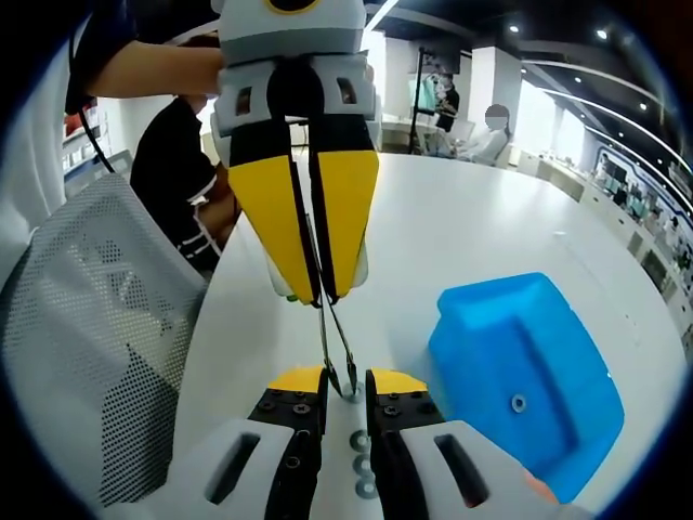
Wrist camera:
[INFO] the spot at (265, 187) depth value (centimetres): 6.7
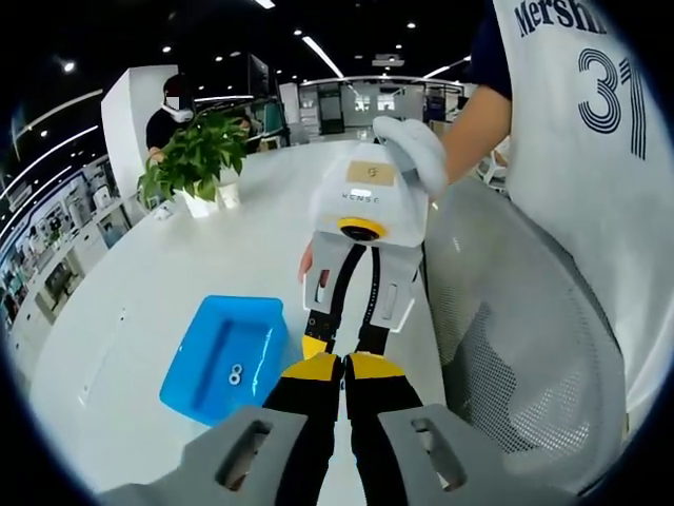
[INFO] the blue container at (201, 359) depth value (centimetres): 22.6
